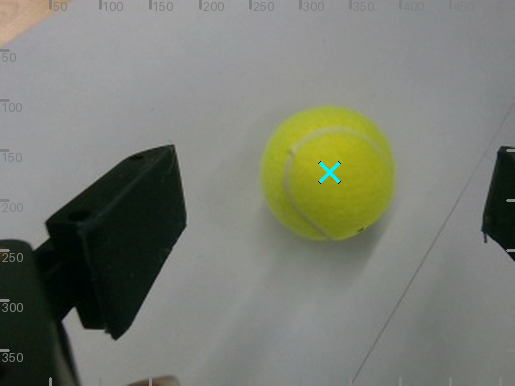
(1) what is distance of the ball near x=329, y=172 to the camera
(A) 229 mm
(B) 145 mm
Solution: (B)
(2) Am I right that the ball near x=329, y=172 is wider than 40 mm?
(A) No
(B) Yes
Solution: (B)
